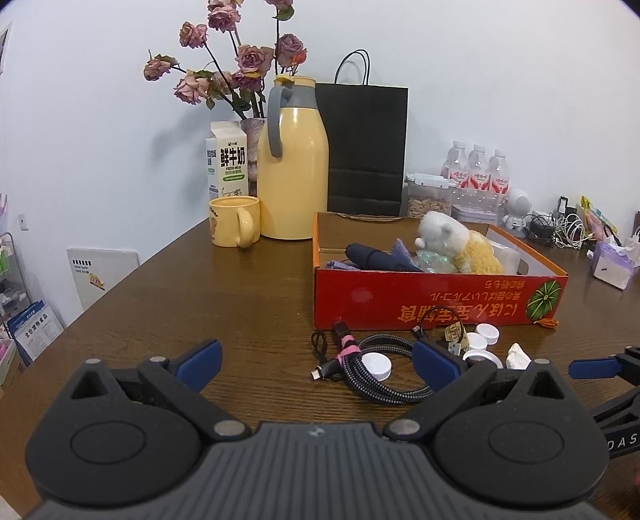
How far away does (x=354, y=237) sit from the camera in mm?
501

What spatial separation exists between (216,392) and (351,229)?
0.349 metres

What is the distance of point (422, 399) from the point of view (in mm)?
209

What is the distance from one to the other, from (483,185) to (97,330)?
0.851 meters

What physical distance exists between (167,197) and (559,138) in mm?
1233

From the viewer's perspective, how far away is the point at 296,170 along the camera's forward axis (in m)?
0.517

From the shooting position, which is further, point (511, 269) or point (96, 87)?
point (96, 87)

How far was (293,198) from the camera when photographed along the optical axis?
1.758ft

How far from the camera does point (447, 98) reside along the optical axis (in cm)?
64.3

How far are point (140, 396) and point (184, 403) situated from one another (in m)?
0.028

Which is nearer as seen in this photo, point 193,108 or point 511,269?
point 511,269

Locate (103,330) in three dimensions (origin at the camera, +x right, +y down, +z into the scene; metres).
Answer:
(-0.251, 0.073, 0.279)

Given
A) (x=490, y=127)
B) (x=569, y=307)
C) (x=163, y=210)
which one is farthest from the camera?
(x=163, y=210)

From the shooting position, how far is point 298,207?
544 mm

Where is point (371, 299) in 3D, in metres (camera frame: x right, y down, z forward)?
(0.052, 0.031, 0.289)

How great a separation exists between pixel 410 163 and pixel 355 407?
67.4 centimetres

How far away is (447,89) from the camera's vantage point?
632 mm

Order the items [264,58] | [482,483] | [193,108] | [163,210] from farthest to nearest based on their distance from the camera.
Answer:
[163,210] → [193,108] → [264,58] → [482,483]

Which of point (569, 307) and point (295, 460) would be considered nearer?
point (295, 460)

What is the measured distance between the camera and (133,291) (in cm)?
36.5

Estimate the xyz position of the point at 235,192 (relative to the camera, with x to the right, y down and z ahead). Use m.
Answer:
(-0.182, -0.165, 0.627)

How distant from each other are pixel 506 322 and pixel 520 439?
12.79 inches

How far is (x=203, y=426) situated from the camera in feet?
0.192
